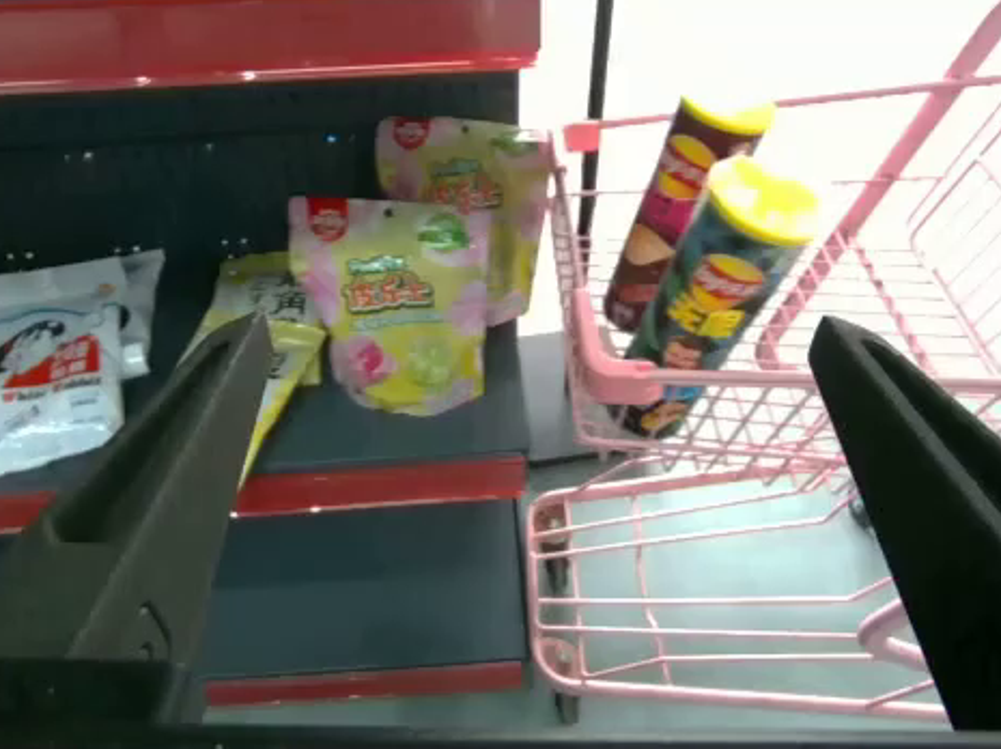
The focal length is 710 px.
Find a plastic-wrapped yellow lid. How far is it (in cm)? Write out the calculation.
Position in the image: (767, 203)
Edge pixels: (708, 176), (814, 229)
Apparent span = √((814 − 708)² + (229 − 176)²) = 119 px
Real span ≈ 6.6 cm
Depth = focal length × real span ÷ apparent span = 710 × 6.6 ÷ 119 = 39.4 cm
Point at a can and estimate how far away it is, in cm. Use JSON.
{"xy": [709, 136], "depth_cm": 48.5}
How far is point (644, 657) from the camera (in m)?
1.05
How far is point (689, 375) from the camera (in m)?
0.43
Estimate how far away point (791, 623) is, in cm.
110.9
